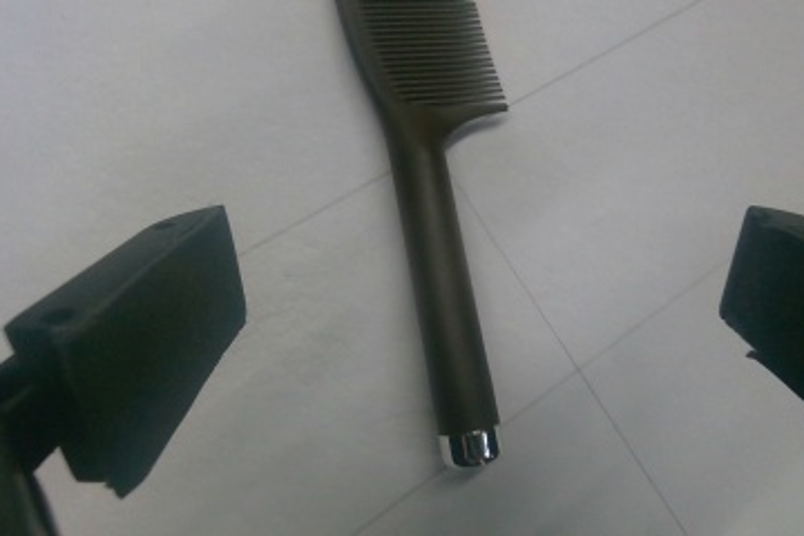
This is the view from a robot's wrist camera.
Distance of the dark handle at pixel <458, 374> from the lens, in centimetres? 14.9
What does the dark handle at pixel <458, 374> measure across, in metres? 0.017
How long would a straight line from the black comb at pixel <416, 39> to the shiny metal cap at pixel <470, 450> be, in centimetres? 14.2
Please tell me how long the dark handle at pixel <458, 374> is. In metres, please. 0.095
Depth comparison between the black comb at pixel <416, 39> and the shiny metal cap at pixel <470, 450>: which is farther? black comb
